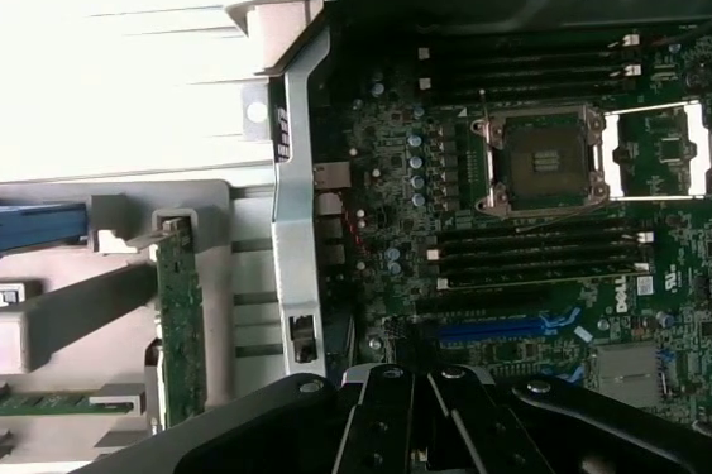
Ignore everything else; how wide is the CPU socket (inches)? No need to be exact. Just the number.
3
